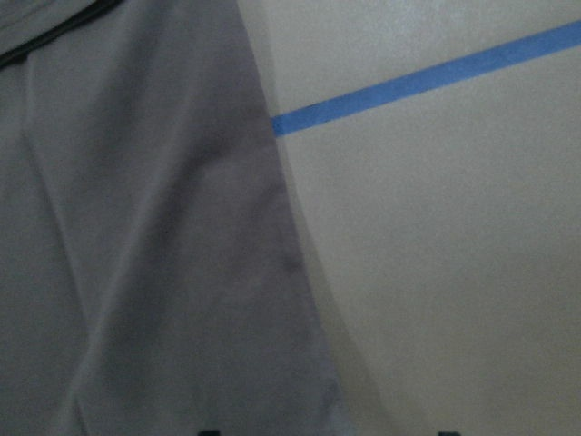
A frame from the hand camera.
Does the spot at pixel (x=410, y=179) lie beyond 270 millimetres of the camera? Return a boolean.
false

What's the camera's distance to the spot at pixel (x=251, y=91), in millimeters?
~199 millimetres

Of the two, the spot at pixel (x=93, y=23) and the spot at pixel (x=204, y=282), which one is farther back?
the spot at pixel (x=93, y=23)

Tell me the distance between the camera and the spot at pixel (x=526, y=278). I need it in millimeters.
~159 millimetres

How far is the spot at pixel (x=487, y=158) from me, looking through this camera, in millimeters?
~168 millimetres

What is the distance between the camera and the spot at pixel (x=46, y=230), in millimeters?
~214 millimetres

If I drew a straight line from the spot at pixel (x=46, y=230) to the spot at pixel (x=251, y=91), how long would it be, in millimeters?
~126 millimetres

